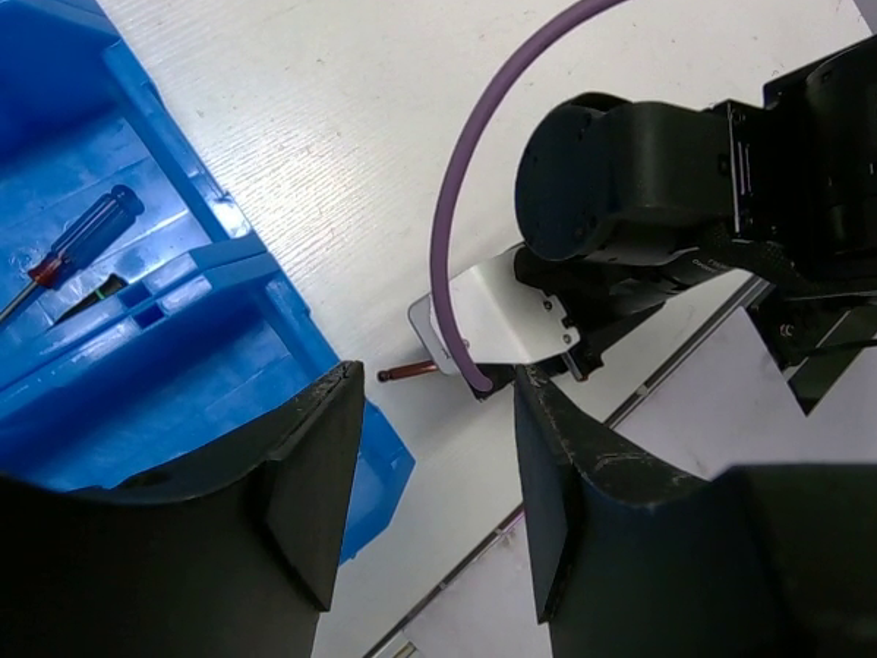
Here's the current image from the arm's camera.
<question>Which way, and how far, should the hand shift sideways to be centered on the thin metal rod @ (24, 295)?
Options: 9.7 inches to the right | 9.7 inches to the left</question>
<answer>9.7 inches to the left</answer>
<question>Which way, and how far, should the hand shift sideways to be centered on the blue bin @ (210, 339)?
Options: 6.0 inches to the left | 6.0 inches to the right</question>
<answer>6.0 inches to the left</answer>
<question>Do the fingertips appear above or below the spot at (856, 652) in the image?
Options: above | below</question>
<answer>above</answer>
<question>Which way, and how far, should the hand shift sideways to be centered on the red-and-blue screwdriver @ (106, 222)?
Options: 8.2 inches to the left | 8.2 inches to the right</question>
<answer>8.2 inches to the left</answer>
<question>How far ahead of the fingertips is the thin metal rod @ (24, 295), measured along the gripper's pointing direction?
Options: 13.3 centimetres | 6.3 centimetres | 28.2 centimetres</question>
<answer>13.3 centimetres</answer>
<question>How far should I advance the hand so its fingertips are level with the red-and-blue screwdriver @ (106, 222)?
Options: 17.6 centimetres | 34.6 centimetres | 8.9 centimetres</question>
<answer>17.6 centimetres</answer>
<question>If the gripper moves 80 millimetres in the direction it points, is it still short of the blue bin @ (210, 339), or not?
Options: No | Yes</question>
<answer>Yes</answer>
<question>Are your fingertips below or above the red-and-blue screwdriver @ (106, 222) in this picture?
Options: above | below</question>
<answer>below</answer>
